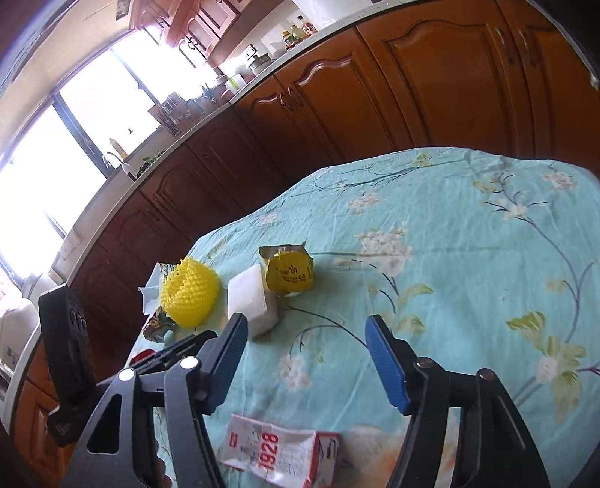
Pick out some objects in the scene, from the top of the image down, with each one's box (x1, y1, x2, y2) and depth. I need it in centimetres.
yellow snack package: [259, 244, 314, 296], 21.1 cm
yellow foam net: [160, 256, 220, 328], 28.6 cm

